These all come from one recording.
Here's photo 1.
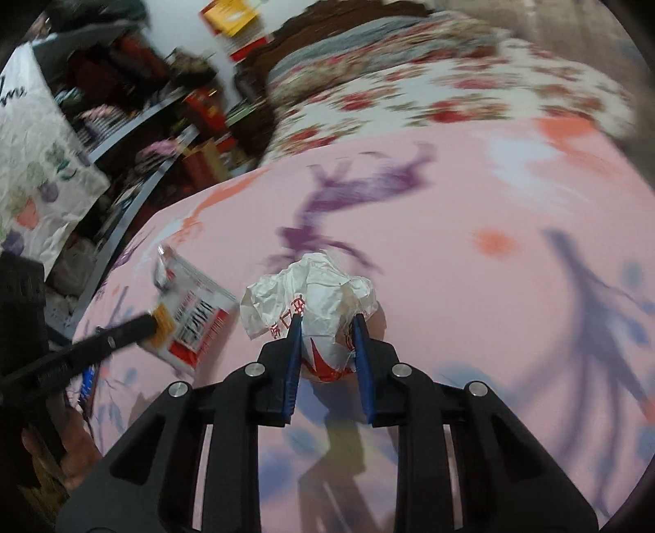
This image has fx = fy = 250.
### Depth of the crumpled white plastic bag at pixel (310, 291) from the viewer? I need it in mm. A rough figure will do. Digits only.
120

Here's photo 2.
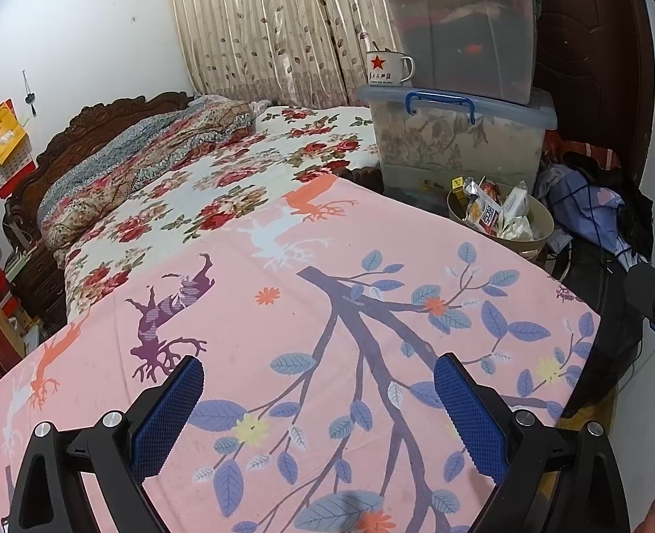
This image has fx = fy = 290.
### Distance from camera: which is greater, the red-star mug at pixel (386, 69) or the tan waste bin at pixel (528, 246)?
red-star mug

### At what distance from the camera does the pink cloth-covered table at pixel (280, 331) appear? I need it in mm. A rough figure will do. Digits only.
319

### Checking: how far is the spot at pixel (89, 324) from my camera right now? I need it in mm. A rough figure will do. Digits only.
391

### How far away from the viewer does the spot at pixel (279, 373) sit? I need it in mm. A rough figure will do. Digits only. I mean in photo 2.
276

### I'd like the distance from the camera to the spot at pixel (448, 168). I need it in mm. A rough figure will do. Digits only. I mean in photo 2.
603

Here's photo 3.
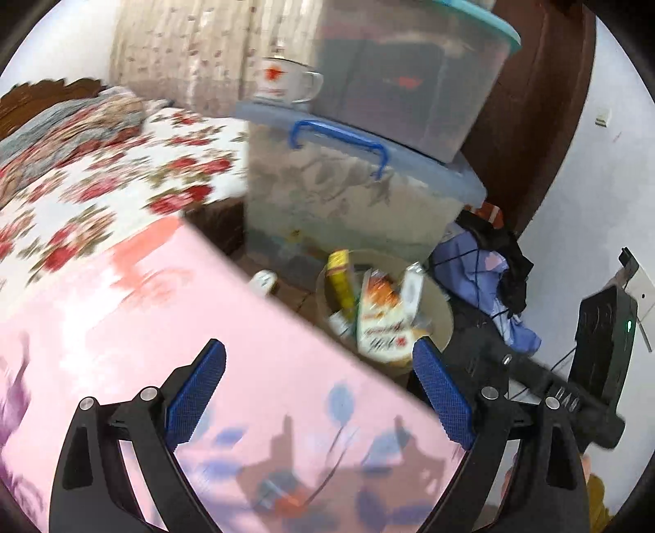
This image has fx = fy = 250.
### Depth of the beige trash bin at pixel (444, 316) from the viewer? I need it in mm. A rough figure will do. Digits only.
371

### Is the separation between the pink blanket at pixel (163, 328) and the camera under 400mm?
yes

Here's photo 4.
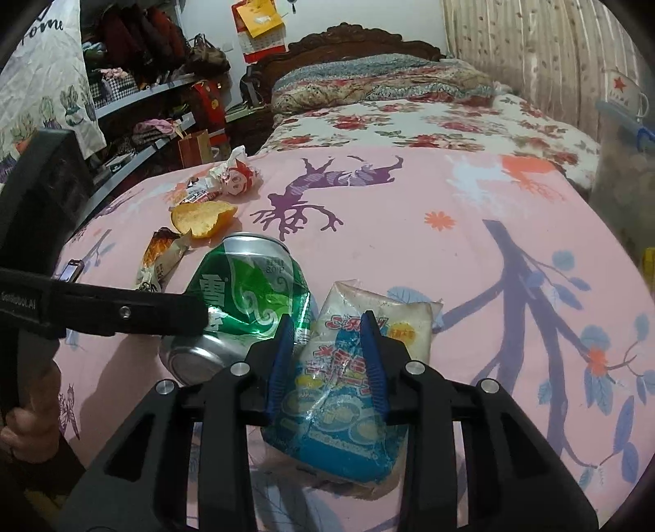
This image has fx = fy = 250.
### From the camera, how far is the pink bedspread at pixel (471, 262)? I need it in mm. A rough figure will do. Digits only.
189

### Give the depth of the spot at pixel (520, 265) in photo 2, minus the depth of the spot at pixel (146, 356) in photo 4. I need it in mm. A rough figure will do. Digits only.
169

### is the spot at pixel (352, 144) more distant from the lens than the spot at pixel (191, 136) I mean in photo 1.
no

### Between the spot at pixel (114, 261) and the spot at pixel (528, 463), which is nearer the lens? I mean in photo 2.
spot at pixel (528, 463)

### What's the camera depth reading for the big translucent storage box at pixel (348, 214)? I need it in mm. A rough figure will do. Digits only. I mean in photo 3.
425

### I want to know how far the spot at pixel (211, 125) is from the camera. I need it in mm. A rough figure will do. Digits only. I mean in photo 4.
1655

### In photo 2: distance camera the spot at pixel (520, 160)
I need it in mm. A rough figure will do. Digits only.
476

